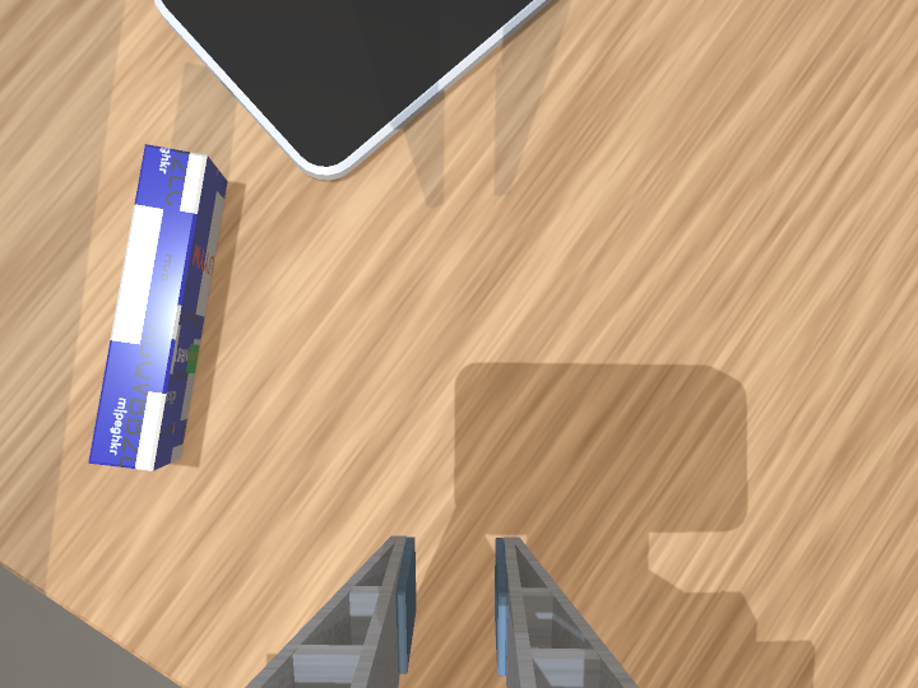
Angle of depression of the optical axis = 82 degrees
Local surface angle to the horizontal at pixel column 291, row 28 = 0 degrees
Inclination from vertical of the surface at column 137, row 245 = 89 degrees
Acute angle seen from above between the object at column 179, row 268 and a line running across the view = 82 degrees
